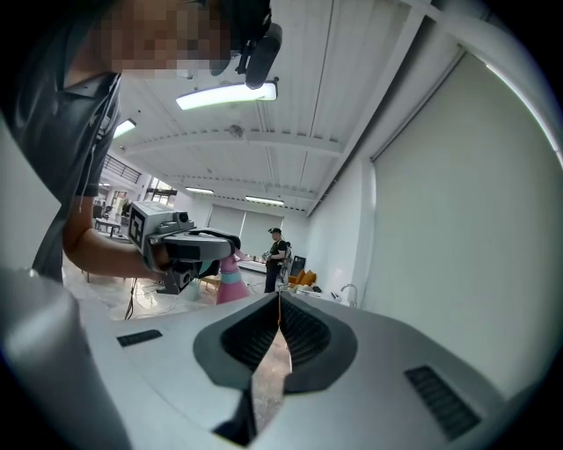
Q1. which one closer to camera, the spot at <208, 134> or the spot at <194, 171>?
A1. spot at <208, 134>

Q2. Distance of the spot at <318, 160> from the lens? Give it in m. No need to be exact. Just the number.
A2. 2.3

Q3. Tell me the distance from the camera to the spot at <366, 286>. Give it in m. No need to be exact. Just the number.
A3. 1.2

Q4. From where the camera sits, does the spot at <324, 170> lie nearer than the spot at <257, 102>?
A4. no

Q5. Distance between the spot at <358, 189> and the spot at <366, 286> please
Give it in m. No need to be exact. Just the number.
A5. 1.1

